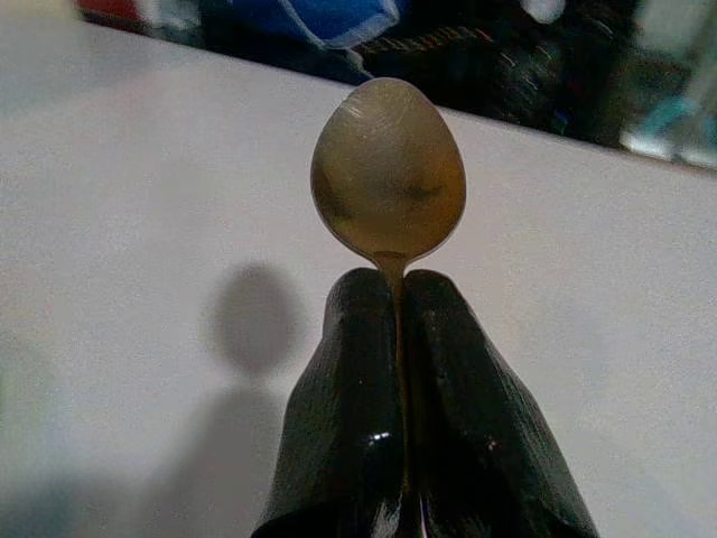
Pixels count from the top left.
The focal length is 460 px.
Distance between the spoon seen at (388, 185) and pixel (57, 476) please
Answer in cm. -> 13.9 centimeters
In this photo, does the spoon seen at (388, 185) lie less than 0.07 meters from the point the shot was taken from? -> nope
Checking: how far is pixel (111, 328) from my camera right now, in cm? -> 19.3 centimeters
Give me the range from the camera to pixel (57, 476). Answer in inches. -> 5.7 inches
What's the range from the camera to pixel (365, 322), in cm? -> 7.4 centimeters
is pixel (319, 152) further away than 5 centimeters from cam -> yep
